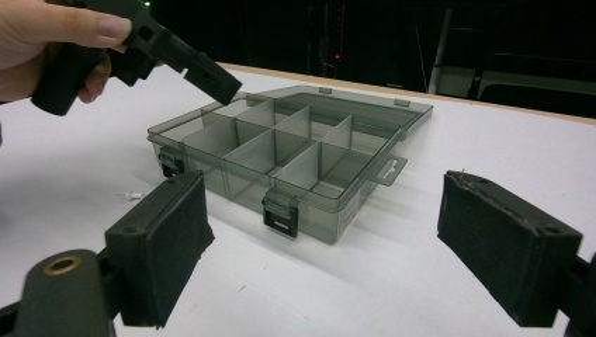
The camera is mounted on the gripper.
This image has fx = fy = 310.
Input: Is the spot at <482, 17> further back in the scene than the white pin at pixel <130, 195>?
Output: yes
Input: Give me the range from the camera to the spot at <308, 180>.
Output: 25.6 cm
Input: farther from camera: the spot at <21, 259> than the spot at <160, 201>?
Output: yes
